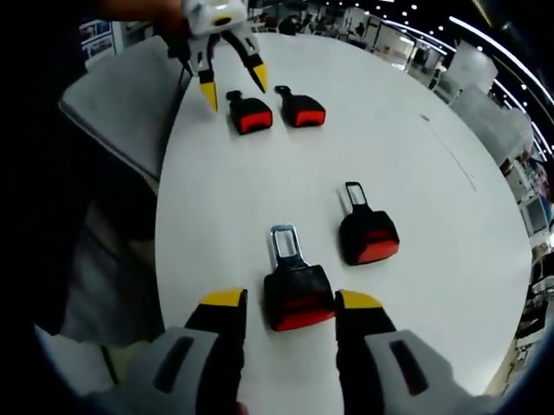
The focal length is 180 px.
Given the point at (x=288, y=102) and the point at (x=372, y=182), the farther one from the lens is the point at (x=288, y=102).
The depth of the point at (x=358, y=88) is 36.3 cm.
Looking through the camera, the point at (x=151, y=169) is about 19.5 cm away.
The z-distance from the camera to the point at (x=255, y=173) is 20.1 cm.
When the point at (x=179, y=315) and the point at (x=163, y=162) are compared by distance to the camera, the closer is the point at (x=179, y=315).
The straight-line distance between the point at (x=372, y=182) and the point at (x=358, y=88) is 33.2 cm.
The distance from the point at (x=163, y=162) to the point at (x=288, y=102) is 20.8 cm.
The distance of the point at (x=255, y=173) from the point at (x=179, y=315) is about 16.7 cm.
